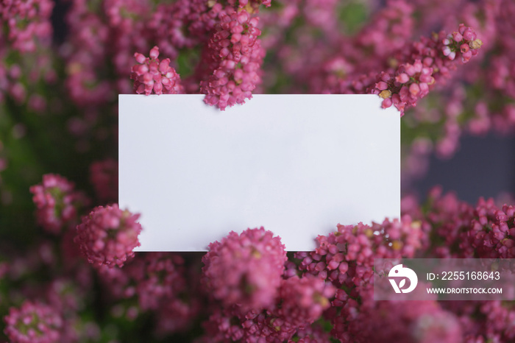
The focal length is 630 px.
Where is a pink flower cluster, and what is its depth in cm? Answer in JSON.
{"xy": [424, 67], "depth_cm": 19.9}
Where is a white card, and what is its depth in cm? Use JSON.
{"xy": [257, 165], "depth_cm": 20.2}
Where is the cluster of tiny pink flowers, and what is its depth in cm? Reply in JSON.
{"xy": [361, 249], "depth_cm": 19.3}
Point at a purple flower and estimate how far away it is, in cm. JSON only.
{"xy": [245, 269], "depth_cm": 17.3}
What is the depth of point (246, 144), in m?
0.202
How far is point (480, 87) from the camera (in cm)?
26.5
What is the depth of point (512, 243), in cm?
20.2
